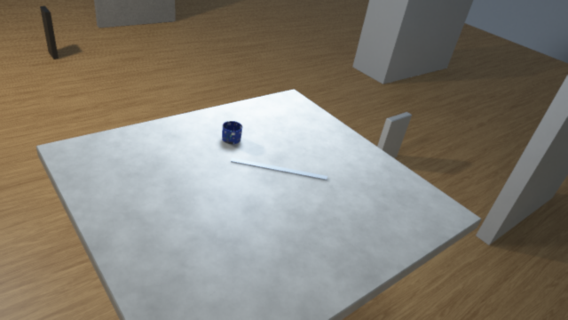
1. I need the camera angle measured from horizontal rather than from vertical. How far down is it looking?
35 deg
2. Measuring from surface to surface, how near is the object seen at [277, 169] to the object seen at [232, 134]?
6.0 cm
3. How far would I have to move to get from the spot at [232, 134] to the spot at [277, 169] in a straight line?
13.9 cm
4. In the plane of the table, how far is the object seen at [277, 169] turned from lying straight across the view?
7 deg
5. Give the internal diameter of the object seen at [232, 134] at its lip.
4.5 cm
